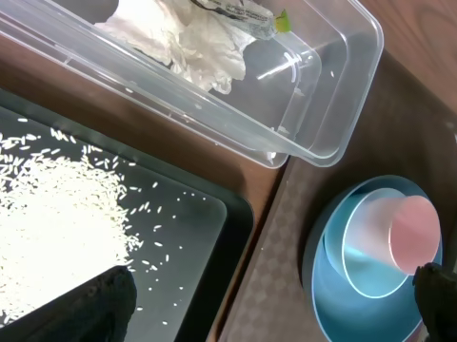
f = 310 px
If the large blue plate at (356, 317) gets towed away from the middle of the image, which side goes first, right or left?
A) left B) right
B
Which half of the frame is the better place to drop a tool that must not touch the pink cup at (394, 223), left or right?
A) left B) right
A
